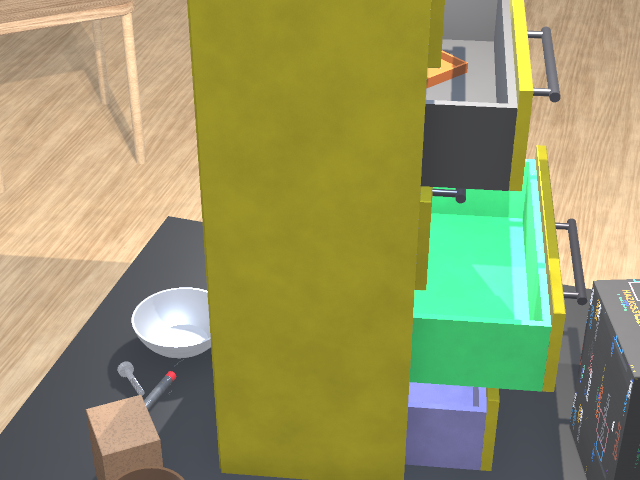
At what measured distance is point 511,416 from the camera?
1357mm

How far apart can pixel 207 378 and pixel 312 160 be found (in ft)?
1.526

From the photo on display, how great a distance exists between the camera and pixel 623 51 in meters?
3.686

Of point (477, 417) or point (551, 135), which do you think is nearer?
point (477, 417)

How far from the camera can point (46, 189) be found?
2984 millimetres

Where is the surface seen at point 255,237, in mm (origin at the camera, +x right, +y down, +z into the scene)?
(-62, -2, 1095)

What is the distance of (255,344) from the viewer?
117.0cm

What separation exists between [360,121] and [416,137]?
52 mm

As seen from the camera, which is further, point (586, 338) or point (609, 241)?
point (609, 241)

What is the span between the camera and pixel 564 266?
2695 millimetres

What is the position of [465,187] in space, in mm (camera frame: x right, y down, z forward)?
(136, -49, 1065)

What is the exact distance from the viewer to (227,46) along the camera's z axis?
98.6 cm

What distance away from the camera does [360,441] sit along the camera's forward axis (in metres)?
1.231

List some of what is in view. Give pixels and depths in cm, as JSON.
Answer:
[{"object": "marker", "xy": [159, 389], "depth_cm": 138.0}, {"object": "bowl", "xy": [174, 322], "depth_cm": 149.4}]

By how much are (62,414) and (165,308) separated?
0.679ft

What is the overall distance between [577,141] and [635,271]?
624 millimetres

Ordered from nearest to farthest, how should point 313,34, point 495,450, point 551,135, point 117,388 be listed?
point 313,34 → point 495,450 → point 117,388 → point 551,135

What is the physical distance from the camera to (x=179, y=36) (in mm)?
3786
